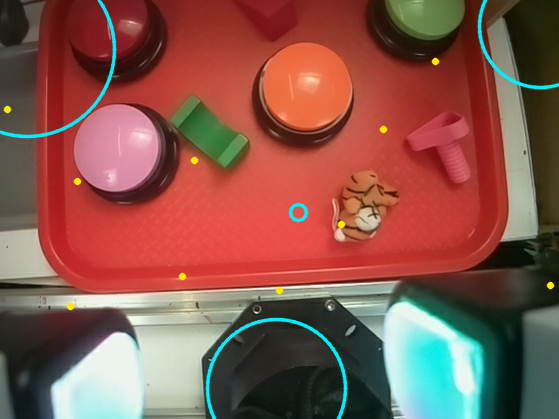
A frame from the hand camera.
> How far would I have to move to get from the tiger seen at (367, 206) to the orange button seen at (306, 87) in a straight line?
106 millimetres.
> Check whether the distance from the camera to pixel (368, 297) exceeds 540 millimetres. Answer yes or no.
No.
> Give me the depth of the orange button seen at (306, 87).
261 millimetres.
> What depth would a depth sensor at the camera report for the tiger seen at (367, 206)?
265 millimetres.
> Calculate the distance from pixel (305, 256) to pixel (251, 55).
187 millimetres.
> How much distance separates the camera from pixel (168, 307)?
281 millimetres.
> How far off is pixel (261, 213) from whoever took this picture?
291 millimetres.
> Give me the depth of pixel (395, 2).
274 millimetres.
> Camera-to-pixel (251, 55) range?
298 millimetres.
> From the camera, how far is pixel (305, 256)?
292 millimetres.
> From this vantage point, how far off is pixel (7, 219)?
284 millimetres.
